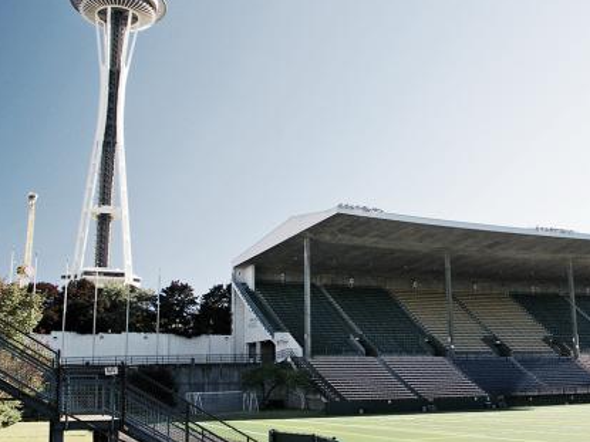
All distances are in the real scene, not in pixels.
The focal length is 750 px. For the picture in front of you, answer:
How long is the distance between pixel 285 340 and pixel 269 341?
4.50 metres

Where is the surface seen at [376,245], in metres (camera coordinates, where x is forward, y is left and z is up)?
(50.52, -5.51, -1.65)

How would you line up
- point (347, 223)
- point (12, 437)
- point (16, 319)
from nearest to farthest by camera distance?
point (16, 319), point (12, 437), point (347, 223)

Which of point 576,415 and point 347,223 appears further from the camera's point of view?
point 347,223

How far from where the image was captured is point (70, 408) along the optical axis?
44.8 feet

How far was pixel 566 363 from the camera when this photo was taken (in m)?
52.0

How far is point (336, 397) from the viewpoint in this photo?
4075 cm

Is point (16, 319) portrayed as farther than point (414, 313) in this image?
No

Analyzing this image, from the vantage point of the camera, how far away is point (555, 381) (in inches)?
1895

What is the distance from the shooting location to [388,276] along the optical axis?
199ft

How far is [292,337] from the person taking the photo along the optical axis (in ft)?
153

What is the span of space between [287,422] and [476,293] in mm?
34396

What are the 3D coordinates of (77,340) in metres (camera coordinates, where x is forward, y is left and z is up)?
(52.28, 14.94, -8.22)

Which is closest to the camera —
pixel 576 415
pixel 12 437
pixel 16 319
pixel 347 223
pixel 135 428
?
pixel 135 428

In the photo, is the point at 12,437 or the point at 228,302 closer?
the point at 12,437

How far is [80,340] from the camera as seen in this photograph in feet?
172

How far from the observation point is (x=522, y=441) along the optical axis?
74.2 ft

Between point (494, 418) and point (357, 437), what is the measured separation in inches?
417

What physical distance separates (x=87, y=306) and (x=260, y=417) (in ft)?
94.7

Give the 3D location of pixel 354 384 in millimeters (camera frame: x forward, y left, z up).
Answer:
(42596, -3420, -9342)

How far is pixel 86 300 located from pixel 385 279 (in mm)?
24609

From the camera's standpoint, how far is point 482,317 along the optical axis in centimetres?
5929

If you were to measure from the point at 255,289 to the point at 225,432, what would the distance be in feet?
87.8
